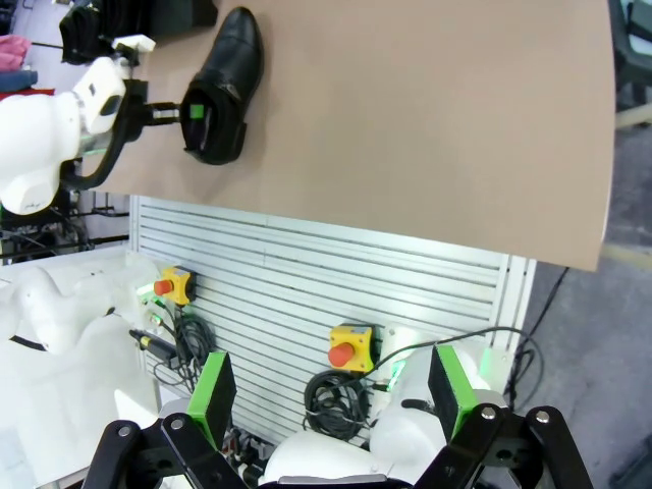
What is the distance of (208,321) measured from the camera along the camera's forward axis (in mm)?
915

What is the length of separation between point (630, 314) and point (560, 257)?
3.422 ft

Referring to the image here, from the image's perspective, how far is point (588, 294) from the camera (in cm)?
109.9

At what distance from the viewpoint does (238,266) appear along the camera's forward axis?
2.740 ft

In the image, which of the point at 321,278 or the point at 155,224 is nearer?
the point at 321,278

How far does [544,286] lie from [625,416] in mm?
709

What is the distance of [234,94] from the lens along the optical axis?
0.526 metres

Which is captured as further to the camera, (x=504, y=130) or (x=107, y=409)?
(x=107, y=409)

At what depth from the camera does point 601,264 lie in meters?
1.065

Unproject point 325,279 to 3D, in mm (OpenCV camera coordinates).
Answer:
(-4, 56, 733)

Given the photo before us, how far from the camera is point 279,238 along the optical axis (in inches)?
30.30

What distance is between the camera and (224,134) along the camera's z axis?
0.544 metres

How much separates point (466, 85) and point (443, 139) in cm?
8.1

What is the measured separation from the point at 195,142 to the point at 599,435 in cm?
173.5

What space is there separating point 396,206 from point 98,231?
283.1 centimetres

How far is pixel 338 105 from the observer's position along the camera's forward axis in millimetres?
520

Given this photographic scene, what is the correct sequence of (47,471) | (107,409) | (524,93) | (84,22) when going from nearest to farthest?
(524,93) → (84,22) → (47,471) → (107,409)

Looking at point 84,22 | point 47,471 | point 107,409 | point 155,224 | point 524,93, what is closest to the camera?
point 524,93

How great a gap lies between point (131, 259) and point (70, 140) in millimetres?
740

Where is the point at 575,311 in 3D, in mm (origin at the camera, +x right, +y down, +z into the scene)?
(903, 219, 1130)

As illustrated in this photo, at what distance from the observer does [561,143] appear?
0.388 metres

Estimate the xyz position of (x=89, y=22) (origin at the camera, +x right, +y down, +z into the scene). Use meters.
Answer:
(-0.526, -0.504, 0.581)

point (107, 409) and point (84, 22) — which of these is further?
point (107, 409)
